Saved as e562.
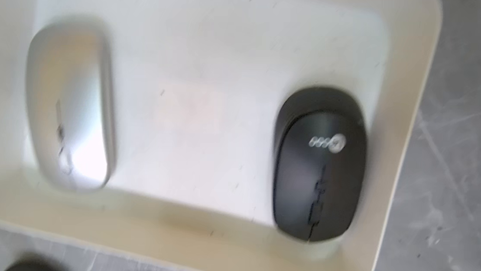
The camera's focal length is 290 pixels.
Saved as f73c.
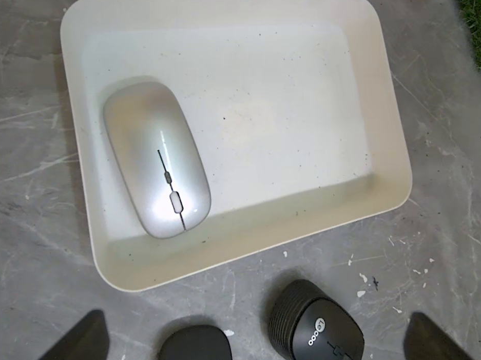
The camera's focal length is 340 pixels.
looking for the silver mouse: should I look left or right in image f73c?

left

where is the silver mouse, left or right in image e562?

left

